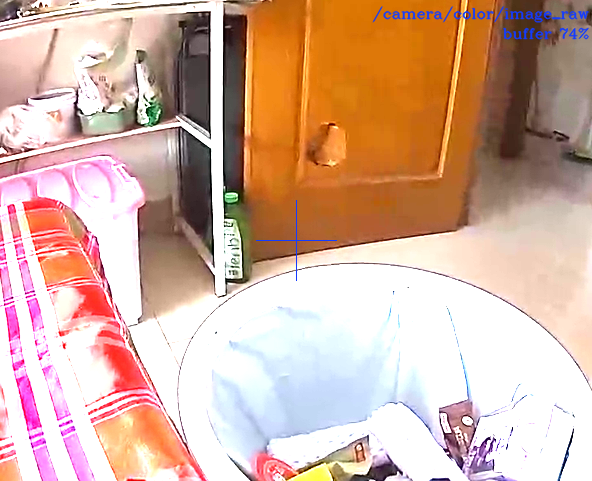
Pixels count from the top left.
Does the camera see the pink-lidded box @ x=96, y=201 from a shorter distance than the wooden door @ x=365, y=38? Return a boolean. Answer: True
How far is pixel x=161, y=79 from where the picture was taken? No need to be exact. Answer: Approximately 1.3 metres
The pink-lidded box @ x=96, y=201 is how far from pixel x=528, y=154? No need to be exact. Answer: Approximately 2.7 metres
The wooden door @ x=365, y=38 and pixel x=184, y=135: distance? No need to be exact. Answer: Approximately 0.6 metres
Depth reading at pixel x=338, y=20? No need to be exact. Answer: Approximately 1.2 metres
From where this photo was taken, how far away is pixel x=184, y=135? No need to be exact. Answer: Approximately 1.4 metres
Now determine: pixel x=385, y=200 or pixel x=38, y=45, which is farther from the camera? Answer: Pixel x=385, y=200
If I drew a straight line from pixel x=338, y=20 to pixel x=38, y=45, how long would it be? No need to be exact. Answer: Approximately 0.8 metres
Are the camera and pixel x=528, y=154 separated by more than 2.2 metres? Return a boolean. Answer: True
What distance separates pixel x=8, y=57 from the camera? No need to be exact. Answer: Approximately 1.1 metres
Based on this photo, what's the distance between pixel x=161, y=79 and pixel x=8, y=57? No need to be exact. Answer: Approximately 0.4 metres
